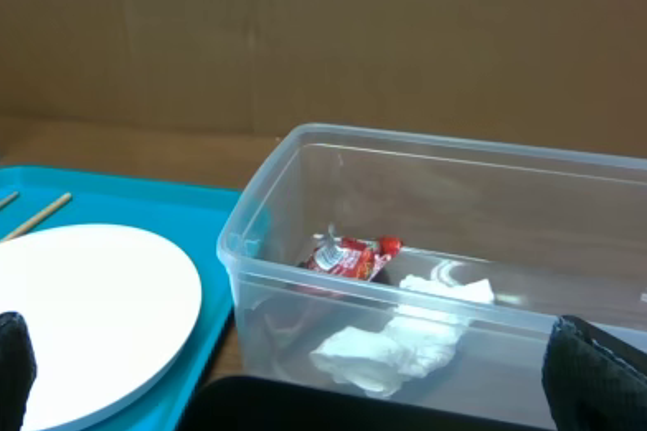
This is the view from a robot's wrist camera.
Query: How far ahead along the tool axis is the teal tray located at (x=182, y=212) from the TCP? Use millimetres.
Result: 340 mm.
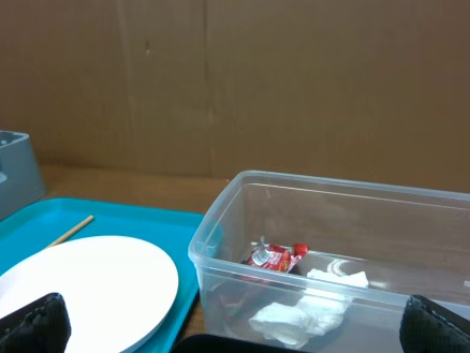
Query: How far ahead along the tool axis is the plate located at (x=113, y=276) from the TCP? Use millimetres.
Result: 230 mm.
